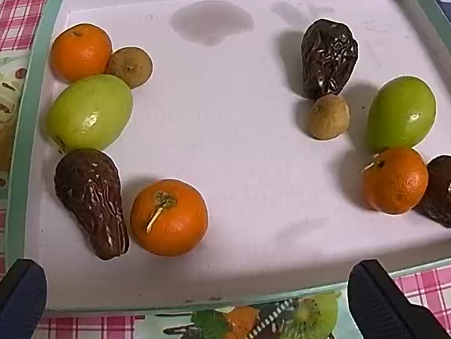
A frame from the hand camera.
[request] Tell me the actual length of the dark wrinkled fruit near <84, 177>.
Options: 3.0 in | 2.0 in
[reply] 2.0 in
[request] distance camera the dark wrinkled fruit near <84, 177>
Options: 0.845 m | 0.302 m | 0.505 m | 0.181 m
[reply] 0.181 m
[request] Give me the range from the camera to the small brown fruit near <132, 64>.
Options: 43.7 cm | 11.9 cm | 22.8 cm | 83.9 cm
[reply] 22.8 cm
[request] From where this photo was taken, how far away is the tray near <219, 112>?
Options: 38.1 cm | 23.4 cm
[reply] 23.4 cm
